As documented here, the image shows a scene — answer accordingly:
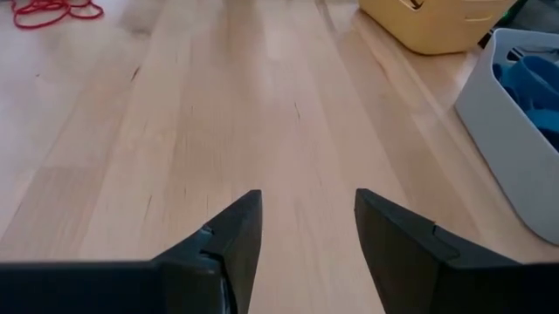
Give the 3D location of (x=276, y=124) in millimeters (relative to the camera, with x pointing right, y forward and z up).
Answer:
(-3, 270, 32)

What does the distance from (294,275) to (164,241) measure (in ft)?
0.29

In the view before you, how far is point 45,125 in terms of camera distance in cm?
23.7

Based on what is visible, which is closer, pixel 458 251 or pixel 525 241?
pixel 458 251

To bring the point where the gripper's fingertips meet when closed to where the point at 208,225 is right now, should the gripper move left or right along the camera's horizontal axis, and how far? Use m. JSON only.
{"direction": "left", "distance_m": 0.030}

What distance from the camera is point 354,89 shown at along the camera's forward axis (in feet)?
1.05

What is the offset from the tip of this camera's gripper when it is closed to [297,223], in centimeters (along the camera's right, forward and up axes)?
(0.2, 9.6, -2.9)

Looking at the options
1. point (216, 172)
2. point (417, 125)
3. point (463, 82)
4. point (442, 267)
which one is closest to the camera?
point (442, 267)

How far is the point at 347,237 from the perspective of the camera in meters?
0.20

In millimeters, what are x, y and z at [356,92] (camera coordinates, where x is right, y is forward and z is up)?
(86, 318, 73)

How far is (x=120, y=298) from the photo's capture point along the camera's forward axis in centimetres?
3.6

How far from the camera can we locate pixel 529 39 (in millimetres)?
282

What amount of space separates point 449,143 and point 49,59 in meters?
0.42

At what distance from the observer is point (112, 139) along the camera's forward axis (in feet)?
0.77

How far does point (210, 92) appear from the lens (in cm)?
29.1

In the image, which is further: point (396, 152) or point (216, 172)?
point (396, 152)

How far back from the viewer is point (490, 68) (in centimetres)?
26.3

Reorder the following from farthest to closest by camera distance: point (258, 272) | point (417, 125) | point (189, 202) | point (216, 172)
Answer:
point (417, 125) > point (216, 172) > point (189, 202) > point (258, 272)

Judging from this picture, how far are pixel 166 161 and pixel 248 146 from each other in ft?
0.22

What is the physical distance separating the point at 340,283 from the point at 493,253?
0.440 ft

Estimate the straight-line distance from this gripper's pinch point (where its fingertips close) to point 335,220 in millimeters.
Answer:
109

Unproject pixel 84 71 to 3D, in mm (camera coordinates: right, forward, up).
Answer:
(-200, 289, 89)

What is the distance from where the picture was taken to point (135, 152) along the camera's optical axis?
0.753 feet

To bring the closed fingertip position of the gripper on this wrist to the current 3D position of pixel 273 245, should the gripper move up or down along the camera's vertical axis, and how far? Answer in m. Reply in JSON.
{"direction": "down", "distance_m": 0.041}

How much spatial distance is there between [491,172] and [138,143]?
315mm

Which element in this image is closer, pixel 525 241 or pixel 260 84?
pixel 525 241

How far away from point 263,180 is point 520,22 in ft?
12.16
